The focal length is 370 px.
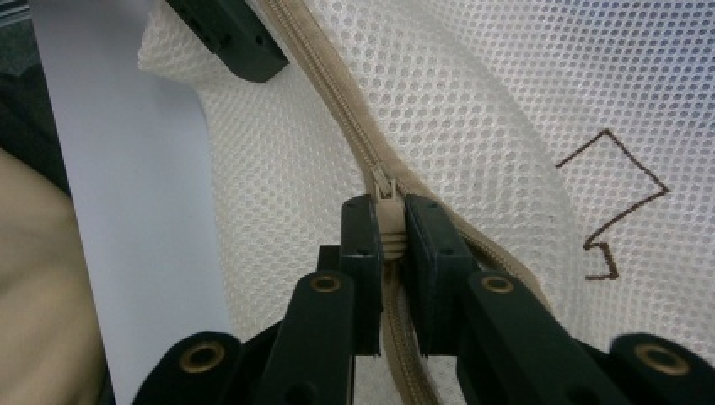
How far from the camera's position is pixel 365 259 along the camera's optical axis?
0.071 metres

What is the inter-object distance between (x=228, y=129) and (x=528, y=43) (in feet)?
0.464

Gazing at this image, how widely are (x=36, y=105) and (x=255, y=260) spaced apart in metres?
0.219

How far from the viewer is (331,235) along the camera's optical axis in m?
0.121

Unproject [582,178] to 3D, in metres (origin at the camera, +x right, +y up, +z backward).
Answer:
(0.096, 0.010, -0.155)

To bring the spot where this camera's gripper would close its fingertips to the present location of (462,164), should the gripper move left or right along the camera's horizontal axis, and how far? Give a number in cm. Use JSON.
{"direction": "right", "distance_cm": 2.5}

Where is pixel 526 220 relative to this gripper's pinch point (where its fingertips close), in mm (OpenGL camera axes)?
(44, 1, -2)

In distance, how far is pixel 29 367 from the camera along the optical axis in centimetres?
17.6

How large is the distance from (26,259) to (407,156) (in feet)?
0.713

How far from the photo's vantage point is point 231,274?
0.151 meters

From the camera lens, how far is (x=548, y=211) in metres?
0.122

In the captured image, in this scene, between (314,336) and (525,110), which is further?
(525,110)

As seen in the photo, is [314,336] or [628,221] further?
[628,221]

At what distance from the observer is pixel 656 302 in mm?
143

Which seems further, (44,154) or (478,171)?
(44,154)

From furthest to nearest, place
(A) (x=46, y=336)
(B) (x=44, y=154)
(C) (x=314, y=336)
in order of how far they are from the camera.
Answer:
(B) (x=44, y=154) → (A) (x=46, y=336) → (C) (x=314, y=336)

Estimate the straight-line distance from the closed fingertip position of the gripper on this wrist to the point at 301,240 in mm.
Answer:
33

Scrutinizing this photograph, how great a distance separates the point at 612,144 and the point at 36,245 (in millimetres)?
295

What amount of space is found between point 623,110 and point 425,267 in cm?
14.1

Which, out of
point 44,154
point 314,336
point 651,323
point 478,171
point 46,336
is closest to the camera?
point 314,336

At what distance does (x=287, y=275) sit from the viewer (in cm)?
13.3

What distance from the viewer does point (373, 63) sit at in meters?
0.103

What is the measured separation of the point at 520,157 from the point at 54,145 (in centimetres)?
27.6

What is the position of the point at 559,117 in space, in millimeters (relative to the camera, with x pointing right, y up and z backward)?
(89, 37, -161)

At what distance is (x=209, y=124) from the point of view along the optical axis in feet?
0.546

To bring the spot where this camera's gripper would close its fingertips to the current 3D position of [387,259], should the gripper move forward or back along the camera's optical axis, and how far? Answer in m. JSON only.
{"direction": "back", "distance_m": 0.024}

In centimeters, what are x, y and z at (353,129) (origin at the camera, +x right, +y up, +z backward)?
(-0.1, 1.9, -9.7)
